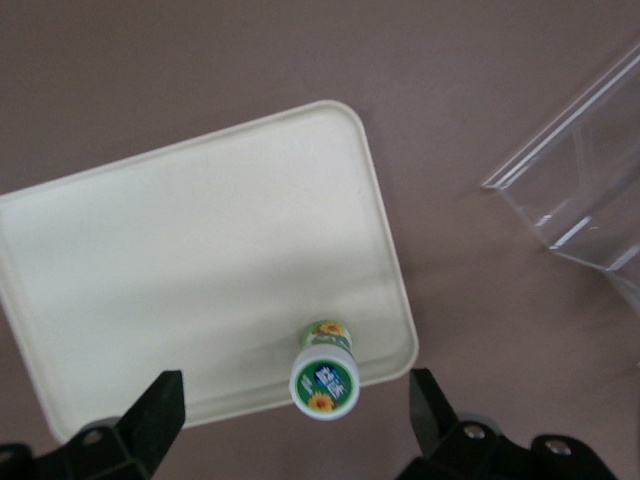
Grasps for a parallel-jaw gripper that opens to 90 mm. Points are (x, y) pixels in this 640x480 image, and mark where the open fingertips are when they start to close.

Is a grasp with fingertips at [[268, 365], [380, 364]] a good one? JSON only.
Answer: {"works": true}

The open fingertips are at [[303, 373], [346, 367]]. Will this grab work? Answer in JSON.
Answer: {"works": false, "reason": "too_narrow"}

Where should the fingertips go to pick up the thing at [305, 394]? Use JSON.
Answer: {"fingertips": [[280, 366], [369, 372]]}

